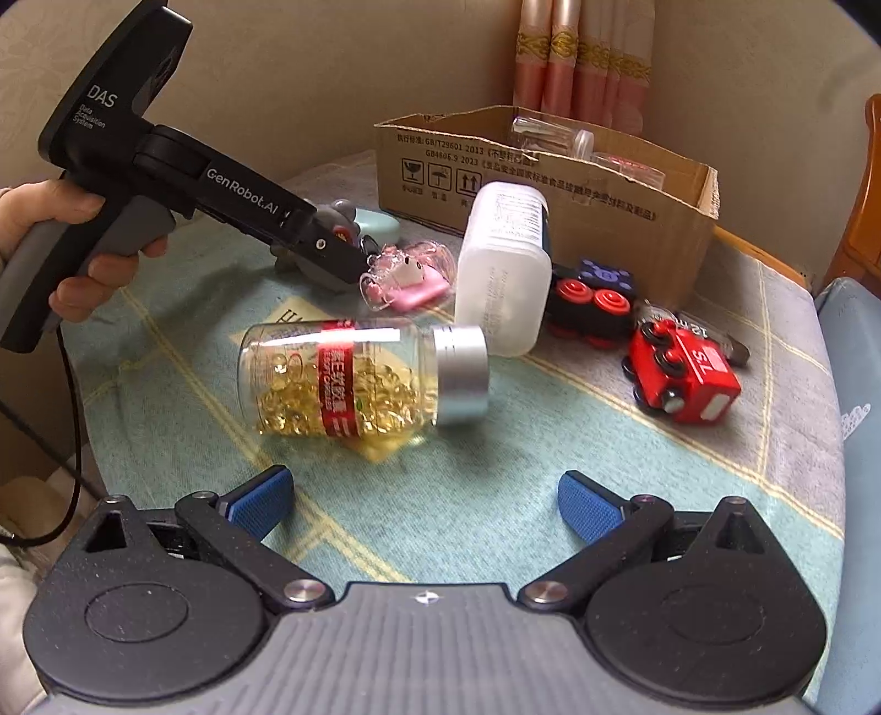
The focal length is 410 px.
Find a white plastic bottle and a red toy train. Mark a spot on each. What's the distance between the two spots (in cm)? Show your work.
White plastic bottle: at (502, 284), depth ≈ 17.6 cm
Red toy train: at (680, 375), depth ≈ 16.1 cm
Offset in the image plane ≈ 9.1 cm
Depth offset = 17.6 - 16.1 = 1.5 cm
Distance = √(offset in the image plane² + depth offset²) = √(9.1² + 1.5²) = 9.2 cm
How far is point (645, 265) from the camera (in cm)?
22.4
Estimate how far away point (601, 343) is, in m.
0.210
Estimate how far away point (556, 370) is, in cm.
20.0
